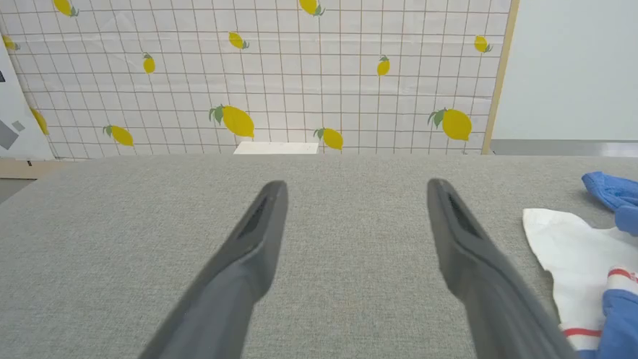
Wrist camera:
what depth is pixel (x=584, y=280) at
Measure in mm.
roughly 236 mm
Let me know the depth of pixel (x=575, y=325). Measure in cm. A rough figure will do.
roughly 21 cm
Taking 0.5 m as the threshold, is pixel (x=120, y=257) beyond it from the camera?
no
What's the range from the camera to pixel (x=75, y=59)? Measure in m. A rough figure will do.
roughly 0.92 m
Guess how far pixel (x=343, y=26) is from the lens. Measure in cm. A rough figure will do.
roughly 83 cm
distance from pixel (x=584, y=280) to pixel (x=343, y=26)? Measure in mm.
roughly 748 mm
